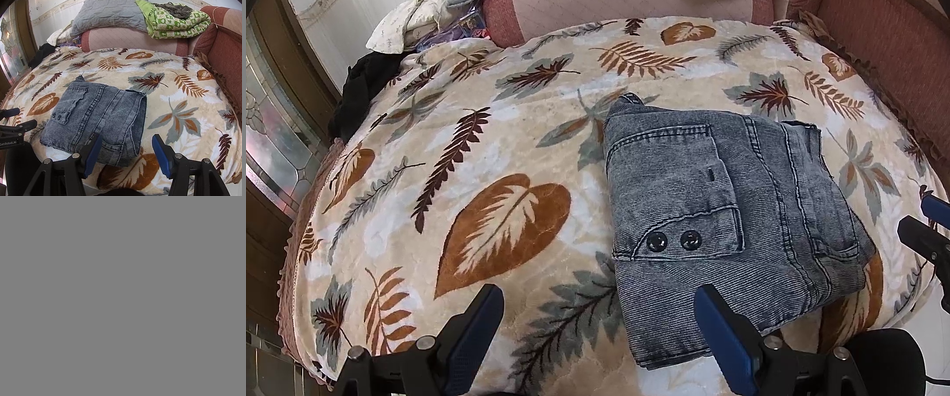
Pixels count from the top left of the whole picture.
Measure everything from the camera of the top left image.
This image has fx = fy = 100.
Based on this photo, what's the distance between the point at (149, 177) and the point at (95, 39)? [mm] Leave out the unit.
825

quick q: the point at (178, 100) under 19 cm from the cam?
no

